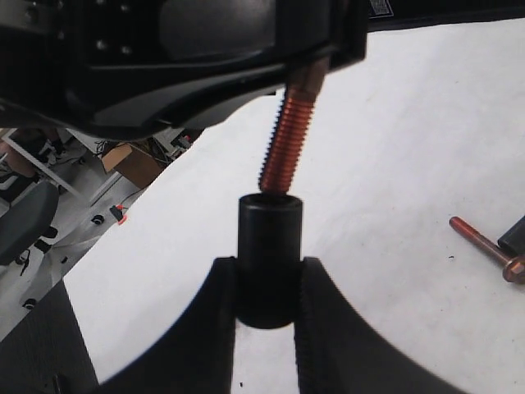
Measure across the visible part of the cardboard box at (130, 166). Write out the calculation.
Physical span ≈ 18.1 cm
Opposite edges: (125, 177), (139, 150)
Apparent span = sqrt((139 - 125)^2 + (177 - 150)^2) = 30 px
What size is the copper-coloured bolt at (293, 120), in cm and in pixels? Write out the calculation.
Physical span ≈ 3.6 cm
Opposite edges: (270, 193), (311, 65)
Apparent span = sqrt((311 - 270)^2 + (193 - 65)^2) = 134 px
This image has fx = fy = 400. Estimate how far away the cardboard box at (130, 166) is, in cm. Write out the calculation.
Depth = focal length * physical span / apparent span = 400 * 18.1 / 30 = 241.3 cm
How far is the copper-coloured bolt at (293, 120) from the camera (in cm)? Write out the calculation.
Depth = focal length * physical span / apparent span = 400 * 3.6 / 134 = 10.7 cm
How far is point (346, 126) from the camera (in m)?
0.498
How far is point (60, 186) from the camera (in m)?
2.966
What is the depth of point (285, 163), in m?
0.110
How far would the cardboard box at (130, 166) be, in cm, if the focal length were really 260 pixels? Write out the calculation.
Depth = focal length * physical span / apparent span = 260 * 18.1 / 30 = 156.9 cm
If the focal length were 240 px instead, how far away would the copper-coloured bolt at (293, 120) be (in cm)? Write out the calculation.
Depth = focal length * physical span / apparent span = 240 * 3.6 / 134 = 6.4 cm
